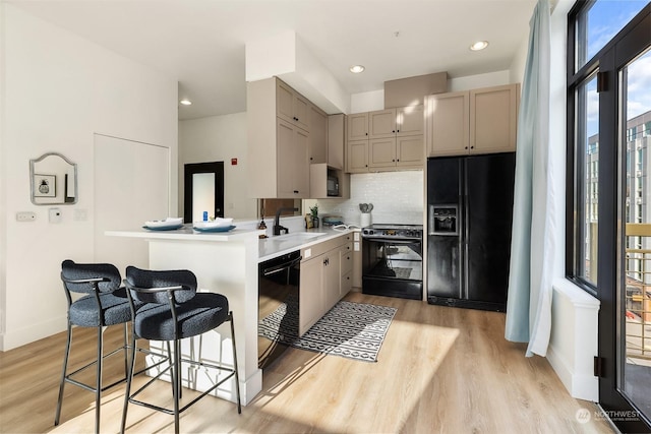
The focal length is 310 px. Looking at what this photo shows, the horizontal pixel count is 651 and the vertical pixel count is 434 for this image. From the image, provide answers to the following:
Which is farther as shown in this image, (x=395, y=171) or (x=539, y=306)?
(x=395, y=171)

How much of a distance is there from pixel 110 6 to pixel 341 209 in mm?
3440

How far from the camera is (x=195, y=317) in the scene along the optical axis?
5.10 feet

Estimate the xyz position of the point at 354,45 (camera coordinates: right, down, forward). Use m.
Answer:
(0.31, -1.81, 3.29)

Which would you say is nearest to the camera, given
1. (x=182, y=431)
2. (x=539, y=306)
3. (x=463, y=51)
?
(x=182, y=431)

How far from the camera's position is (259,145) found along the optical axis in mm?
3303

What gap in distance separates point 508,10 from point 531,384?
2994 millimetres

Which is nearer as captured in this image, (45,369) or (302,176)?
(45,369)

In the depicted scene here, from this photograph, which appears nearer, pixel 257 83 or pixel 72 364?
pixel 72 364

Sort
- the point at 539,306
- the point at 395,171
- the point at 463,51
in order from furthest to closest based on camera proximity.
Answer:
the point at 395,171
the point at 463,51
the point at 539,306

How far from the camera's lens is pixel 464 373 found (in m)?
2.18

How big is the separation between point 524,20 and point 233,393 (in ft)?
12.7

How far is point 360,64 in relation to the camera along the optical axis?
3736 mm

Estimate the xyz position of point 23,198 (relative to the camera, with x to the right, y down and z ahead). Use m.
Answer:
(-2.61, -0.16, 2.70)

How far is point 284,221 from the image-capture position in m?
3.83

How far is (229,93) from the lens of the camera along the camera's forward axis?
4.65 m

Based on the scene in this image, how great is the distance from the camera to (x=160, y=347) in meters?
2.14

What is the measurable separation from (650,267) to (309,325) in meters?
2.35

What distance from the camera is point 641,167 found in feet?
5.00

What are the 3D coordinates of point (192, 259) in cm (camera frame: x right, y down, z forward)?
(-85, 27, 200)

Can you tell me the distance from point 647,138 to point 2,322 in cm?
456

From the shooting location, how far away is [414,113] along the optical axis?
163 inches

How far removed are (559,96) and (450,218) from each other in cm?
161
